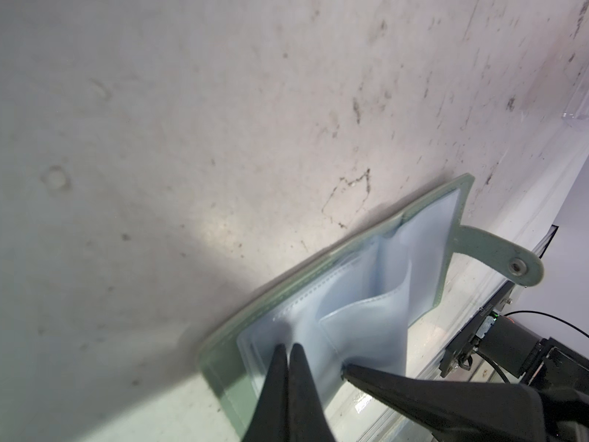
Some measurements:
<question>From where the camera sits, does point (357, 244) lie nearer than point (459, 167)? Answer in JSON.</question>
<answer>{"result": true}</answer>
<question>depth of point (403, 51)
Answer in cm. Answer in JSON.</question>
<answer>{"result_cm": 7.9}</answer>
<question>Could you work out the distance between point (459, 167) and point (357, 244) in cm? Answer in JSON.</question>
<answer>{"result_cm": 7.7}</answer>
